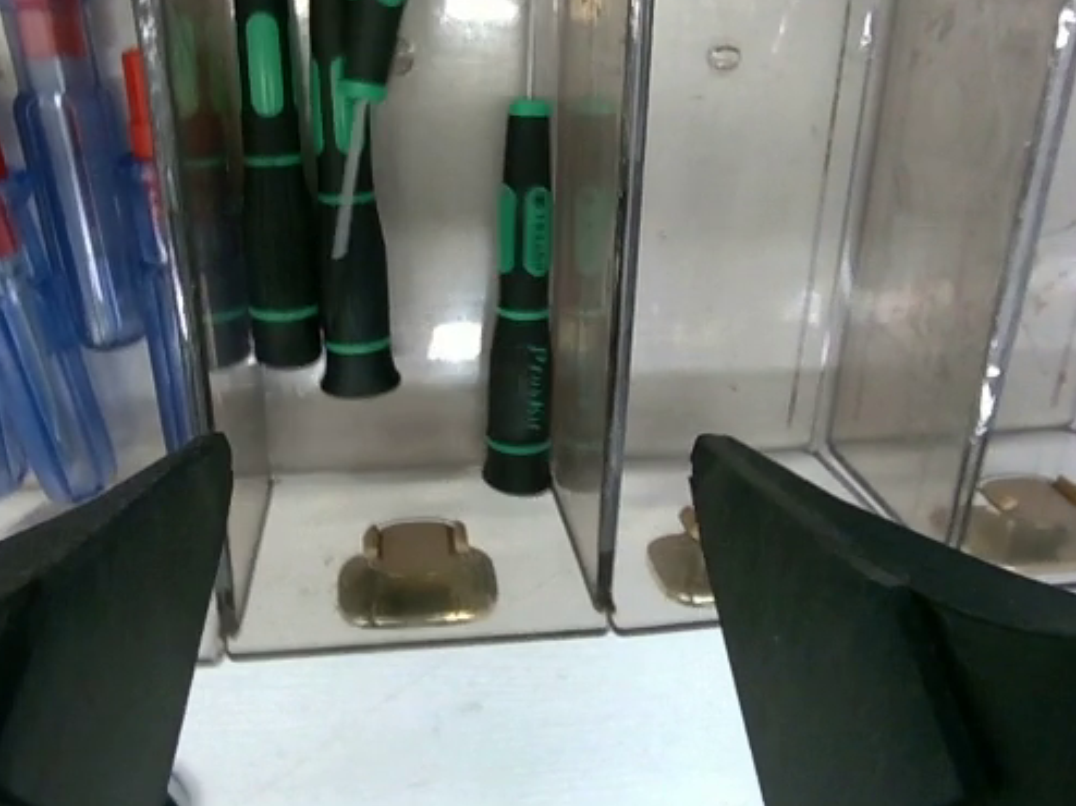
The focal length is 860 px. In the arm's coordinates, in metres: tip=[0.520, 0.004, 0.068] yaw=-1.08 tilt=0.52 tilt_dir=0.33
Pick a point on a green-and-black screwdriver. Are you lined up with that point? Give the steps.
Green-and-black screwdriver: pixel (523, 356)
Where the gripper would land: (430, 315)
Gap right in the picture ~ 0.022 m
Gap up in the picture ~ -0.006 m
Picture right, in the arm's axes = (cos(yaw), sin(yaw)) = (cos(-1.08), sin(-1.08)) = (0.471, -0.882)
Picture up, in the arm's axes = (-sin(yaw), cos(yaw)) = (0.882, 0.471)
Move = gap right * picture right + gap up * picture up = 0.022 * (0.471, -0.882) + (-0.006) * (0.882, 0.471) = (0.005, -0.022) m
Target = tip + move = (0.520, 0.004) + (0.005, -0.022) = (0.525, -0.018) m
Length of the move = sqrt(0.005**2 + (-0.022)**2) = 0.023 m
Lined up (within 0.02 m)? 0.023 >= 0.02, so no
